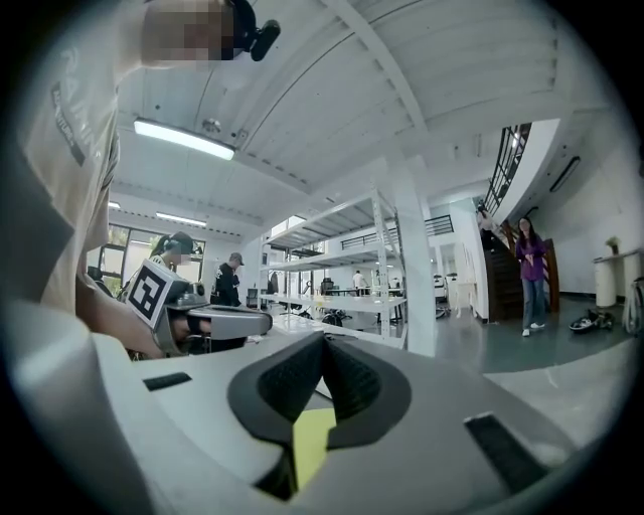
Q: ok so point (209,213) and point (299,181), which one is further away from the camera in this shot
A: Point (209,213).
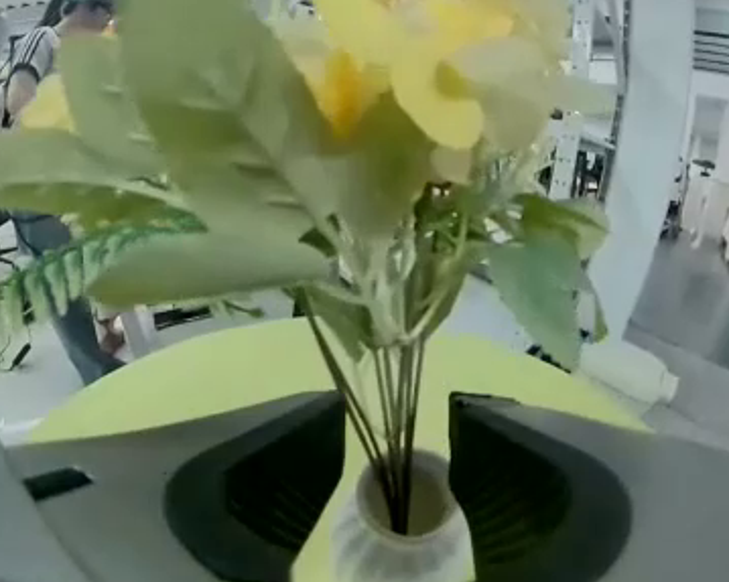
Q: ok so point (648,244) and point (486,374), which one is further away from the camera in this shot
A: Point (648,244).
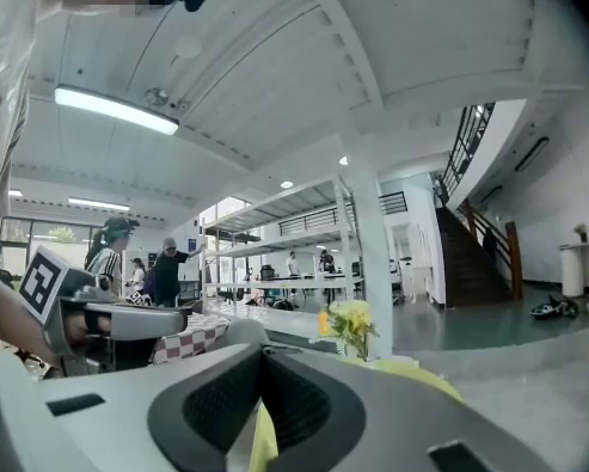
Q: ok so point (349,97) and the flowers located at (350,324), which one is further away from the camera in this shot
A: Point (349,97).
